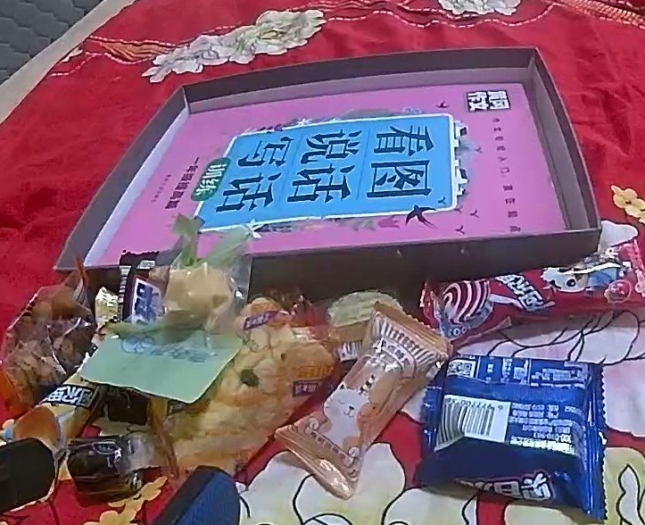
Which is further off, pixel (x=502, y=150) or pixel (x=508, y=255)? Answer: pixel (x=502, y=150)
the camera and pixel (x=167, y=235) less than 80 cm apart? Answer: Yes
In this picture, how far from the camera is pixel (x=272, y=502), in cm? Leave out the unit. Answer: 20
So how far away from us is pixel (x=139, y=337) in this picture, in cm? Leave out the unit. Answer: 25
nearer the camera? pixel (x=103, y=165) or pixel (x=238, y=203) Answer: pixel (x=238, y=203)
